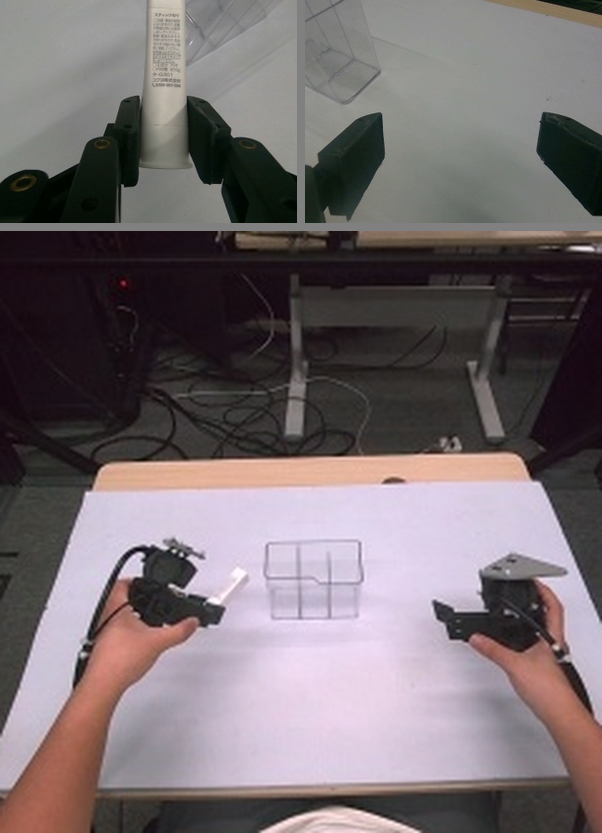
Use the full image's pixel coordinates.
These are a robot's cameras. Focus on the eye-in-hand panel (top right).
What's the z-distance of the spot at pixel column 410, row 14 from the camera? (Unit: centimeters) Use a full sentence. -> The spot at pixel column 410, row 14 sits 30.0cm from the camera.
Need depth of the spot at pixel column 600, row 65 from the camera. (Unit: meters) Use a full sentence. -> Along the camera's viewing axis, the spot at pixel column 600, row 65 is 0.243m out.
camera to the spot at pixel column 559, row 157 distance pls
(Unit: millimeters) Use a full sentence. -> Seen from the camera, the spot at pixel column 559, row 157 lies at a depth of 85mm.
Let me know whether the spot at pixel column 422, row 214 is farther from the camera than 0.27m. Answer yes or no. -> no
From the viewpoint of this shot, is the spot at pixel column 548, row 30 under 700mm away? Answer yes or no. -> yes
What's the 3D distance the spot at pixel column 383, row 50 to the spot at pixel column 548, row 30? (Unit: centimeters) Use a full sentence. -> The spot at pixel column 548, row 30 lies at a distance from the spot at pixel column 383, row 50 of about 22.3cm.
